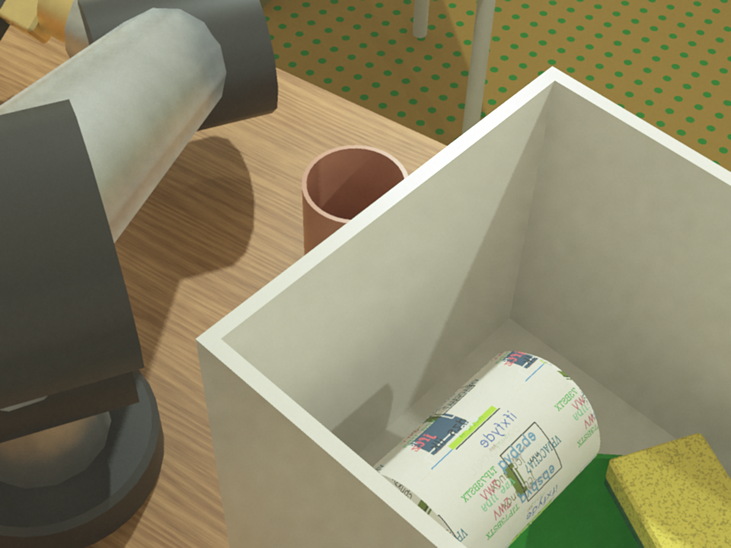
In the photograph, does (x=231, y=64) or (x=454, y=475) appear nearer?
(x=454, y=475)

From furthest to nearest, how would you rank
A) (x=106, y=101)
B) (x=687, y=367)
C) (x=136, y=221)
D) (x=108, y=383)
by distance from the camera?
1. (x=136, y=221)
2. (x=687, y=367)
3. (x=108, y=383)
4. (x=106, y=101)

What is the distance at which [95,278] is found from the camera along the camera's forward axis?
1.301 ft

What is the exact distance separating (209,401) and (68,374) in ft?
0.48

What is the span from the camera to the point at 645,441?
745mm

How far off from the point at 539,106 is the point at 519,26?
1755 mm

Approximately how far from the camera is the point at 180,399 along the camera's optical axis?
762 mm

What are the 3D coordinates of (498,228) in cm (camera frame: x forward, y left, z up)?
(69.7, -8.0, 2.7)

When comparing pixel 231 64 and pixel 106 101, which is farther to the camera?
pixel 231 64

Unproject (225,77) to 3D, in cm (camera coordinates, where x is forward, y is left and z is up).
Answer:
(78.9, 9.5, 13.3)

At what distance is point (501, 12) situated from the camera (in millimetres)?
2361

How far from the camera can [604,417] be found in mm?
756

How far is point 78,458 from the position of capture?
26.64 inches

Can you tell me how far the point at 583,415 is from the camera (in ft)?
2.03

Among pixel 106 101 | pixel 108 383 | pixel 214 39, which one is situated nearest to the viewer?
pixel 106 101

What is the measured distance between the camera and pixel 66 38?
823 millimetres

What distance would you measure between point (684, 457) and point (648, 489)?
0.100 feet

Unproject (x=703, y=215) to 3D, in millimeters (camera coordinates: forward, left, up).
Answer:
(615, -179, 31)

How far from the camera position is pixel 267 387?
0.51 metres

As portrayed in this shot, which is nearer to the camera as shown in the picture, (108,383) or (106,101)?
(106,101)

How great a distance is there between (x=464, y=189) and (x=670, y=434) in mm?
238

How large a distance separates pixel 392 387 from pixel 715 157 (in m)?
1.55

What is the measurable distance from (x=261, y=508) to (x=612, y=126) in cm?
27.4
